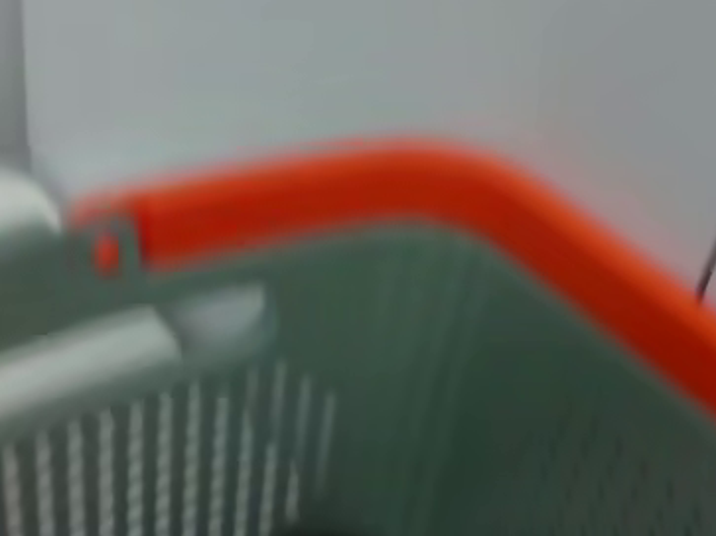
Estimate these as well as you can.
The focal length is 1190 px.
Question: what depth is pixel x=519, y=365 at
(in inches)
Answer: About 15in.

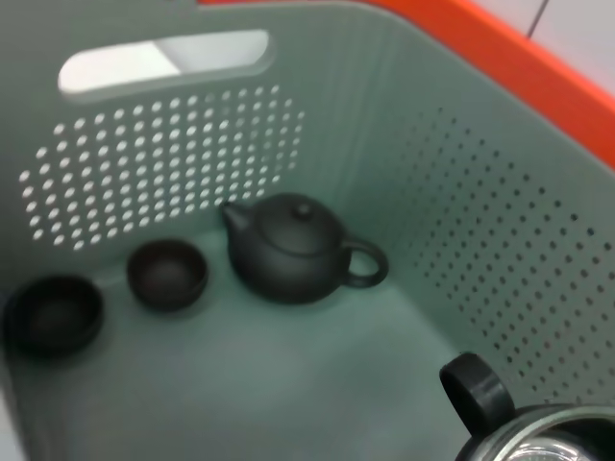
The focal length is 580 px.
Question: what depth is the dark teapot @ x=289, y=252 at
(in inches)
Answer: About 14in.

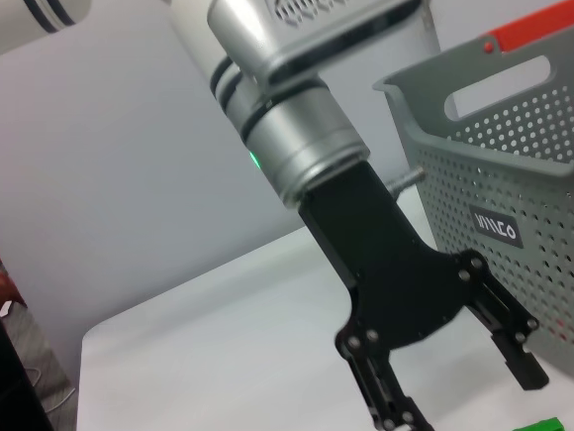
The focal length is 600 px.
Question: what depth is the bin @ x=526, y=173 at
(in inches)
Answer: About 12in.

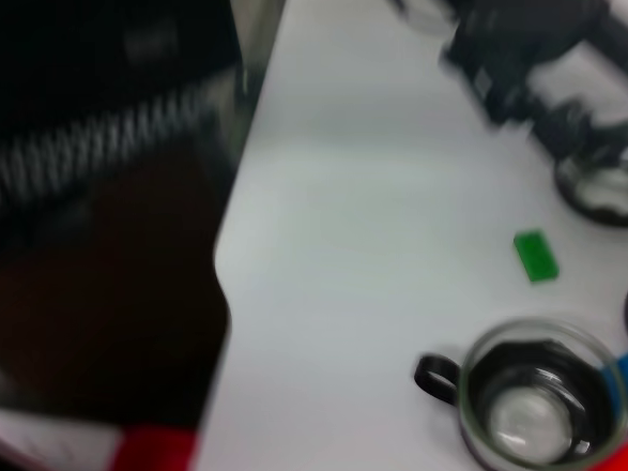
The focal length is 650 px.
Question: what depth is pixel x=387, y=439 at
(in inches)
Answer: About 14in.

